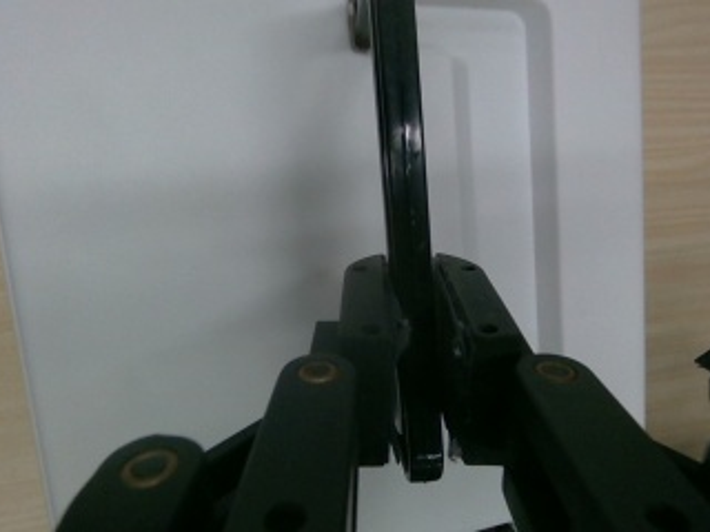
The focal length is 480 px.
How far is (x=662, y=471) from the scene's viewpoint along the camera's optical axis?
0.05 meters

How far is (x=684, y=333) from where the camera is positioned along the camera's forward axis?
36.4 cm

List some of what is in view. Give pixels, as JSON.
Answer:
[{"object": "black handle", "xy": [404, 222]}]

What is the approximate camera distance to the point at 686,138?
1.082ft

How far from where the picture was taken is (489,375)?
7.6 cm

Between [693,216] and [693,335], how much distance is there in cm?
9.5

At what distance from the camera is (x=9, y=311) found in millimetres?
237

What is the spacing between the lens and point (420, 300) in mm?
96

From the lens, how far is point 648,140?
322 mm

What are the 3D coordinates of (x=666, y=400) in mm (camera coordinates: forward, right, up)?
(372, 246, -106)

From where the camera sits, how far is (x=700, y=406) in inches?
15.05

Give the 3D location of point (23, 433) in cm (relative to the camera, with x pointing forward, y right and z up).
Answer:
(25.2, -17.3, -8.7)
